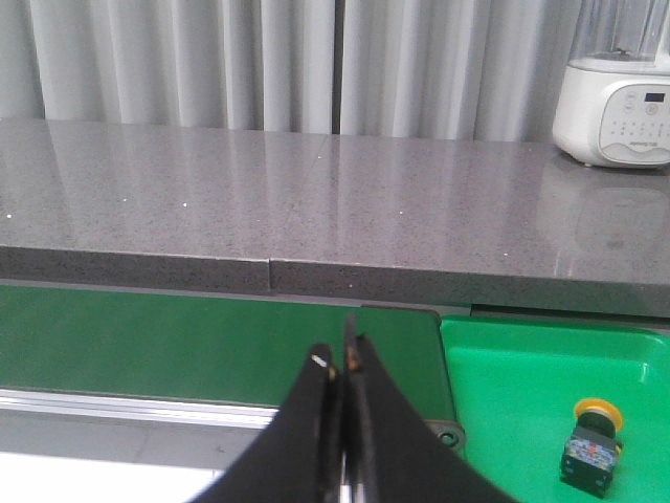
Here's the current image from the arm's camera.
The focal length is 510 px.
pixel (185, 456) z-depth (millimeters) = 437
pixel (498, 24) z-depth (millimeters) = 1069
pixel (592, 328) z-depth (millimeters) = 561
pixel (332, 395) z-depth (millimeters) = 92
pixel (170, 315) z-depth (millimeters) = 498
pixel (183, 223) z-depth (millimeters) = 653
